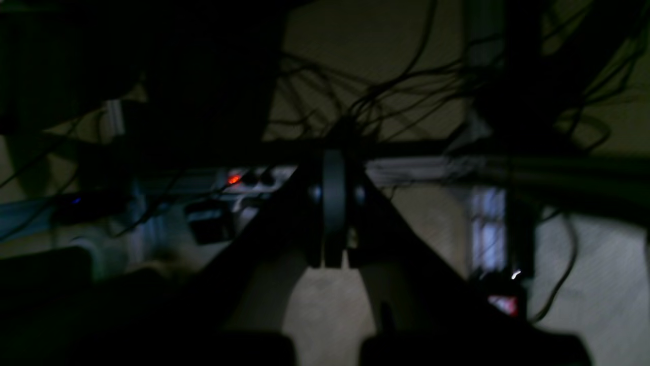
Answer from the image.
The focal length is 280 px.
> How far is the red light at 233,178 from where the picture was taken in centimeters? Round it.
55
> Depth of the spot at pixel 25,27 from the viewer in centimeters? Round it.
71
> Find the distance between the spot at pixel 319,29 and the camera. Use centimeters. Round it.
55
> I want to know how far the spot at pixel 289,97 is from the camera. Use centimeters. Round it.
58
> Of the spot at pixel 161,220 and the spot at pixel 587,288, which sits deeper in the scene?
spot at pixel 161,220
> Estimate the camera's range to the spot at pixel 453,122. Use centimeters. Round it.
52
